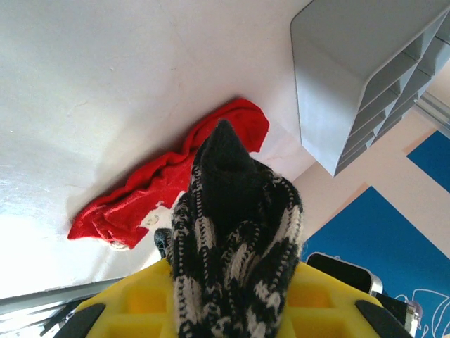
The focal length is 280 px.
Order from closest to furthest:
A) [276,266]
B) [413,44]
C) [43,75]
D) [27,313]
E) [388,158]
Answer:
1. [276,266]
2. [43,75]
3. [413,44]
4. [27,313]
5. [388,158]

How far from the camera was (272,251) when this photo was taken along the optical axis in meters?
0.064

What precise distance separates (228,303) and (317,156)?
1.347 feet

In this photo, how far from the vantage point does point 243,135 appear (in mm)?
277

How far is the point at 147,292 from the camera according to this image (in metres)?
0.071

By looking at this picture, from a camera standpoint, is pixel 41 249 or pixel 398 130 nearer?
pixel 41 249

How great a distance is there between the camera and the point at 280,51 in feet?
0.786

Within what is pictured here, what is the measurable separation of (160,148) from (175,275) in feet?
0.600

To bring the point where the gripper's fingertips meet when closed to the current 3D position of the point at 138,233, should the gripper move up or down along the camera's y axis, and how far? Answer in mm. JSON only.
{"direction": "down", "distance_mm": 35}

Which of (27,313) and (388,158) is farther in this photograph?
(388,158)

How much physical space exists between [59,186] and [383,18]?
0.844 ft

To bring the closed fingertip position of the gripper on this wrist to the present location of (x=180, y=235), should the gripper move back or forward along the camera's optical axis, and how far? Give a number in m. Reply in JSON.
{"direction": "back", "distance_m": 0.023}

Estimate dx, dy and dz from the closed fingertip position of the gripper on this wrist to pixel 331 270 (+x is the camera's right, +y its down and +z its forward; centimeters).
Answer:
(6.7, 3.0, 8.3)

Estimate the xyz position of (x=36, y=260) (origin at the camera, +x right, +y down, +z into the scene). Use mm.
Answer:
(-168, 81, 243)

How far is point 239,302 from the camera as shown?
0.060 meters

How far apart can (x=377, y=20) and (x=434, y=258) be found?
642 millimetres

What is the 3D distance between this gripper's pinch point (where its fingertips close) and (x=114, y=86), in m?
0.127

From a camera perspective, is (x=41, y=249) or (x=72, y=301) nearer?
(x=41, y=249)

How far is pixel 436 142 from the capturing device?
26.47 inches

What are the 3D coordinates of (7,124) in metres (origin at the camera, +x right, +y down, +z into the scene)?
(-0.110, -0.022, 0.139)

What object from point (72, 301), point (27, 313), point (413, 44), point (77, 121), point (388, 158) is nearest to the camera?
point (77, 121)

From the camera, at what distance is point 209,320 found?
5.7 cm

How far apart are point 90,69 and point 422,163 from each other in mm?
764

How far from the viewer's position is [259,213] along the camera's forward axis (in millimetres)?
78

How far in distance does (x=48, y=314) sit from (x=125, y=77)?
35.6 centimetres

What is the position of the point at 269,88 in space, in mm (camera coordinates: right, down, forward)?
(44, -80, 275)

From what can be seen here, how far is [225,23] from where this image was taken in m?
0.178
